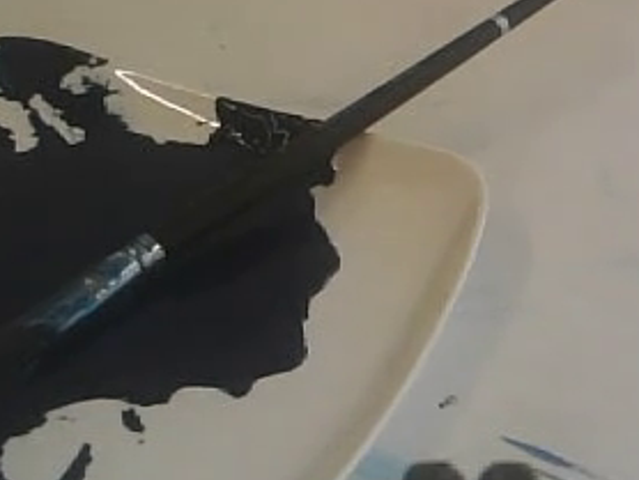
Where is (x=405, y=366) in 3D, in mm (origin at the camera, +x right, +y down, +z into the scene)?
(27, 39, 349)

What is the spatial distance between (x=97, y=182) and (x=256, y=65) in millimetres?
122

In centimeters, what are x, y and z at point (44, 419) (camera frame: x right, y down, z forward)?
(-7.8, 5.2, 33.8)

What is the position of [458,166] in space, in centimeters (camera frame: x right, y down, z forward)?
(5.0, -2.7, 40.7)

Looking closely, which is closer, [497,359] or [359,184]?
[497,359]

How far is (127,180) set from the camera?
0.435 m

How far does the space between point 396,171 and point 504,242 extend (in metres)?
0.048

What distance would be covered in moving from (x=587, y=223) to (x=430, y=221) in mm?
67

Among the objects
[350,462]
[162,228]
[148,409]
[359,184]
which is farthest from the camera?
[359,184]

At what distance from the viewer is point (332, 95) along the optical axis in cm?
50.6

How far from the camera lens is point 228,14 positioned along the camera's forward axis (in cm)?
56.9

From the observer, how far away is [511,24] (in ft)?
1.604

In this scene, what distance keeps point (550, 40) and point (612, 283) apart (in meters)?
0.196

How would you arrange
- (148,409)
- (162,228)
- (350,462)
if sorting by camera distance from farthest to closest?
1. (162,228)
2. (148,409)
3. (350,462)

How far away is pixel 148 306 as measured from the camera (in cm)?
37.8

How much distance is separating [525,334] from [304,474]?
9.7 cm

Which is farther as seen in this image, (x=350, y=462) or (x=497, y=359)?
(x=497, y=359)

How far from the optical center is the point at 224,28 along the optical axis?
21.87 inches

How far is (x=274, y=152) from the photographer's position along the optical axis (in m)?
0.431

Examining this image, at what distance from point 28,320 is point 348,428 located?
0.341 feet

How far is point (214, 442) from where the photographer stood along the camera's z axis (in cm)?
33.0

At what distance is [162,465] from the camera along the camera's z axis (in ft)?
1.061

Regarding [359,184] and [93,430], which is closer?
[93,430]
